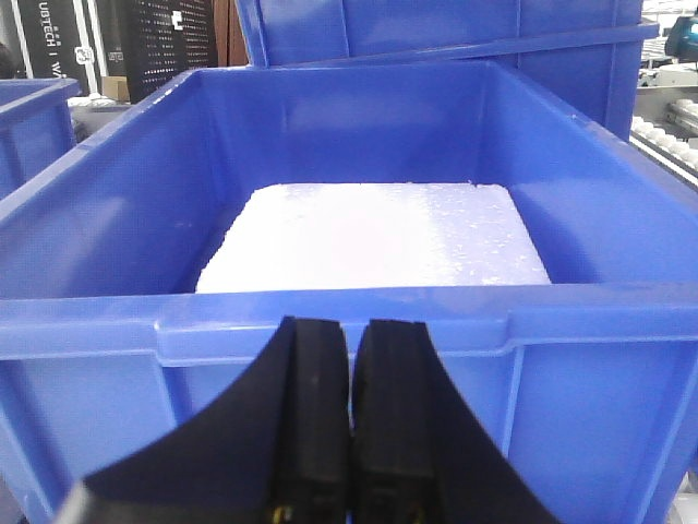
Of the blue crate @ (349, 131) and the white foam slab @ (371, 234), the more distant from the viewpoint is the blue crate.
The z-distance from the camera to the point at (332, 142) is 627 millimetres.
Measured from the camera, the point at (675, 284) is 190 millimetres away.
